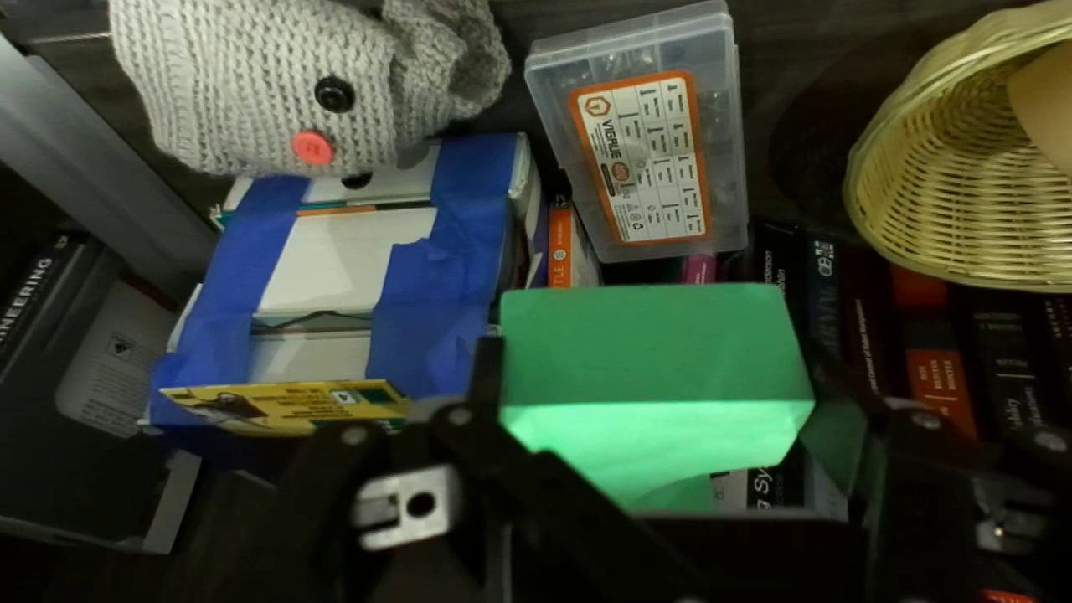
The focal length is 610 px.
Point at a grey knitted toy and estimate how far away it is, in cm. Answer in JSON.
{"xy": [296, 86], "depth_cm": 28.1}
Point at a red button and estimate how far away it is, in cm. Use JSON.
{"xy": [311, 145], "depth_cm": 29.8}
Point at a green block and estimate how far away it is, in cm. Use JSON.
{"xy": [657, 386], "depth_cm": 14.0}
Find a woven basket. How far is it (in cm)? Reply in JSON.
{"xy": [958, 195], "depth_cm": 34.7}
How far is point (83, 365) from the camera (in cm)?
48.7
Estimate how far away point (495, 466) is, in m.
0.097
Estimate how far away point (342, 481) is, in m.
0.098
